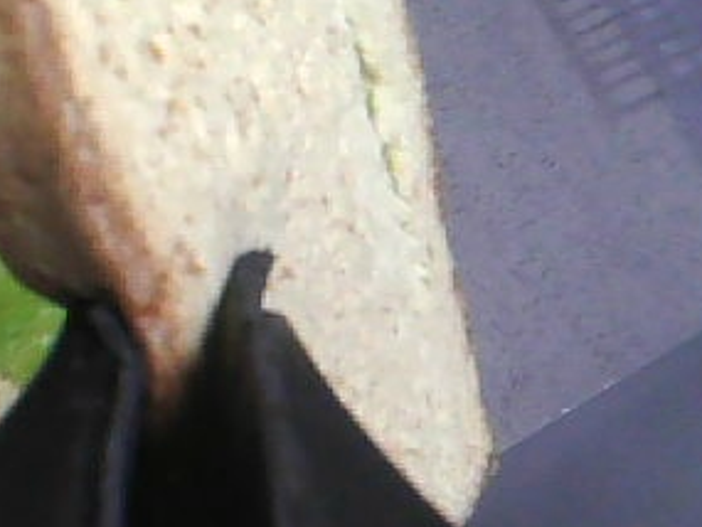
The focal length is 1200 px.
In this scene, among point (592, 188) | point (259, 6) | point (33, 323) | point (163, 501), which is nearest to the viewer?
point (163, 501)

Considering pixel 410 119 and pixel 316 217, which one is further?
pixel 410 119

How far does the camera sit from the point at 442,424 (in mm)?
177

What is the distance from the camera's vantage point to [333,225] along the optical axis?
14.8 cm

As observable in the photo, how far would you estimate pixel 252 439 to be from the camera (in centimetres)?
9.6

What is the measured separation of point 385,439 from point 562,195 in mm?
472

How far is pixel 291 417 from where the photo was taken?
97mm

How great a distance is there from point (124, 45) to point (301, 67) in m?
0.038

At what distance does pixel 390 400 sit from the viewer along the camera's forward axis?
6.34 inches

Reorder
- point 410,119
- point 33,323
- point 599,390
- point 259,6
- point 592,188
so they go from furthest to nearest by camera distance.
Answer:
point 592,188, point 599,390, point 33,323, point 410,119, point 259,6

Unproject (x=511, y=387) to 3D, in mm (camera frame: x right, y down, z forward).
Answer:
(63, 49, 511)

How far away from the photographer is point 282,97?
13.8cm

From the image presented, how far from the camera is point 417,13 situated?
0.604 metres

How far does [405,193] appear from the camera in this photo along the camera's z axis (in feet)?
0.561

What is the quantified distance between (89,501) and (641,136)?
2.171ft

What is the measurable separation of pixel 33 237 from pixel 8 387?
0.701ft

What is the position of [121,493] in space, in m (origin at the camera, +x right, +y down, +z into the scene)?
(-0.016, 0.016, 0.086)

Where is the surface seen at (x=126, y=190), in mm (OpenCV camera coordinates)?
(-20, -6, 106)

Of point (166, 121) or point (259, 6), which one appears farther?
point (259, 6)

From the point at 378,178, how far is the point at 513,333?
37.4cm

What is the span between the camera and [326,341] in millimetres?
144

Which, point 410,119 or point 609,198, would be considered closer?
point 410,119
